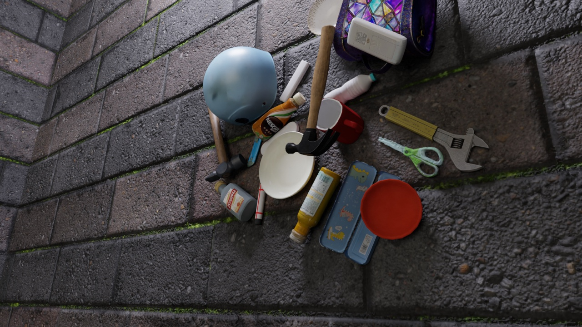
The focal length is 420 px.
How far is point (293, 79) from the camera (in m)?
1.178
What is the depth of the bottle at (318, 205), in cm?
98.9
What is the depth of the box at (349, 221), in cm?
91.7
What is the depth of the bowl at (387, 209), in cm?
85.6
